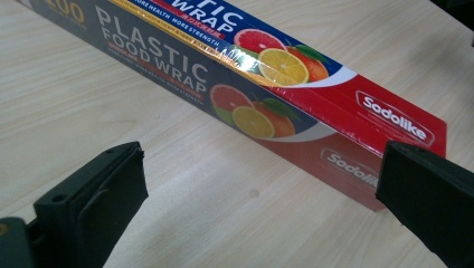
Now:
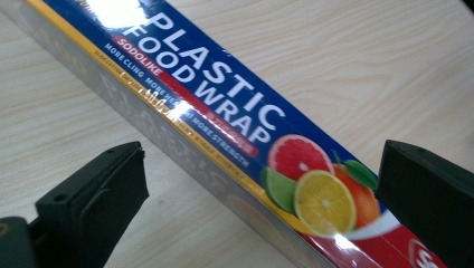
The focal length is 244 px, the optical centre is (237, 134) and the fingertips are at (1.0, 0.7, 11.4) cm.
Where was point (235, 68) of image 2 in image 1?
out of view
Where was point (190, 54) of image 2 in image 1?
out of view
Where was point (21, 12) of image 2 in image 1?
out of view
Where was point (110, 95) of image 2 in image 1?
[104, 34]
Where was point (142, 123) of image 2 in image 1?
[133, 52]
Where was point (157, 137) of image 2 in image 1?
[146, 62]
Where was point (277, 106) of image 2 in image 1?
[236, 13]
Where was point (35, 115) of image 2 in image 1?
[42, 63]
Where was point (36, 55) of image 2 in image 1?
[38, 22]
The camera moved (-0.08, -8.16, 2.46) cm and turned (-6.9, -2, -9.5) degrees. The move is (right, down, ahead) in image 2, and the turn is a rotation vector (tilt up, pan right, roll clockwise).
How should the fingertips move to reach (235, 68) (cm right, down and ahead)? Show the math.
Same point in image 1: out of view, so can't triangulate
Depth ≈ 12.2 cm
Right of the camera = (x − centre x) × depth / focal length = (235 − 237) × 12.2 / 244 = -0.1 cm
Down from the camera = (y − centre y) × depth / focal length = (68 − 134) × 12.2 / 244 = -3.3 cm
Offset = (right, down, depth) − fingertips = (-0.1, -3.3, 12.2) − (1.0, 0.7, 11.4) = (-1.1, -4.0, 0.8) cm
Between the fingers? no
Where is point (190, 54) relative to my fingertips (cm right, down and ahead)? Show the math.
Same point in image 1: out of view, so can't triangulate
Depth ≈ 11.9 cm
Right of the camera = (x − centre x) × depth / focal length = (190 − 237) × 11.9 / 244 = -2.3 cm
Down from the camera = (y − centre y) × depth / focal length = (54 − 134) × 11.9 / 244 = -3.9 cm
Offset = (right, down, depth) − fingertips = (-2.3, -3.9, 11.9) − (1.0, 0.7, 11.4) = (-3.3, -4.6, 0.5) cm
Between the fingers? no
